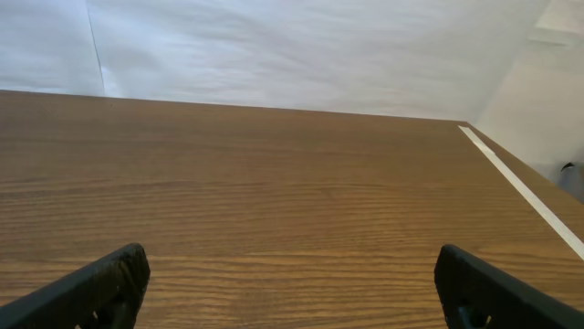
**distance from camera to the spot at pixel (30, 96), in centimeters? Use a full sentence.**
In this image, the depth of the spot at pixel (30, 96) is roughly 53.0 centimeters.

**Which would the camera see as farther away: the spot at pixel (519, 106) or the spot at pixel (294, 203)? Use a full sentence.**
Between the spot at pixel (519, 106) and the spot at pixel (294, 203), the one lying at greater depth is the spot at pixel (519, 106).

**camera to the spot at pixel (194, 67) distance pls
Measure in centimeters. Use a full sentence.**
Looking through the camera, the spot at pixel (194, 67) is about 56.2 centimeters away.

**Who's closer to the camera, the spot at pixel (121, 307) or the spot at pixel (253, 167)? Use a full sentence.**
Measured from the camera, the closer of the spot at pixel (121, 307) and the spot at pixel (253, 167) is the spot at pixel (121, 307).

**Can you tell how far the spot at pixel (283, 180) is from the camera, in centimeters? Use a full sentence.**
The distance from the camera to the spot at pixel (283, 180) comes out to 42.8 centimeters.

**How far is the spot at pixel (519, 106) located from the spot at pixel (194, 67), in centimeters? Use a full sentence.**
The distance separating the spot at pixel (519, 106) and the spot at pixel (194, 67) is roughly 77.0 centimeters.

